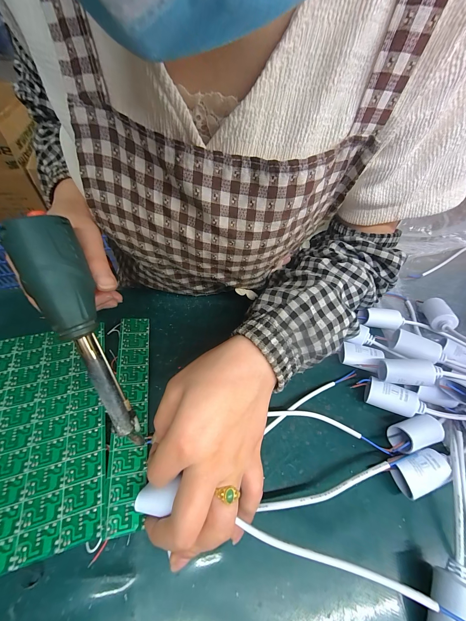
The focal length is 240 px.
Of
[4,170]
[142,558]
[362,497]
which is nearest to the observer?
[142,558]

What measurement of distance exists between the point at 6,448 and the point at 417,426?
0.367m

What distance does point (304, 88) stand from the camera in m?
0.149

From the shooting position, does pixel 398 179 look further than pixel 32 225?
Yes

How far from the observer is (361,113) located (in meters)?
0.158

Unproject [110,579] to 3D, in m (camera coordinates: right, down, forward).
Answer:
(-0.088, 0.193, 0.174)

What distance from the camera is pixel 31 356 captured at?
24.7 cm

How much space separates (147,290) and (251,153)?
0.695ft

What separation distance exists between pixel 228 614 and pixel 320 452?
132 mm

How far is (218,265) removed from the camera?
8.83 inches

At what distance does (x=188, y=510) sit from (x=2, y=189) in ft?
4.839

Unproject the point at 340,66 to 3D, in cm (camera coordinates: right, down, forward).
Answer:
(6.2, -14.2, 14.1)

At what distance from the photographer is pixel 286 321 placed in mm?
197

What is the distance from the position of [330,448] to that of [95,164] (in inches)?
12.49

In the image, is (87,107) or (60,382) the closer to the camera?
(87,107)

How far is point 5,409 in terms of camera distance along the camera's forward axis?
0.710 ft

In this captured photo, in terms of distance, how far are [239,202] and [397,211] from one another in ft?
0.537

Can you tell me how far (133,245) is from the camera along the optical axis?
0.223 meters

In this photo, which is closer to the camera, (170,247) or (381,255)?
(170,247)

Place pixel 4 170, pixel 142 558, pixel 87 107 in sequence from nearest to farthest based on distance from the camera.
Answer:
1. pixel 87 107
2. pixel 142 558
3. pixel 4 170

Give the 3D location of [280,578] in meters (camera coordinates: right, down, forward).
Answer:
(0.036, 0.201, 0.181)

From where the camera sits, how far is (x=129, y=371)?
248 mm

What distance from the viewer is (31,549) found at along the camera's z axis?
168 millimetres
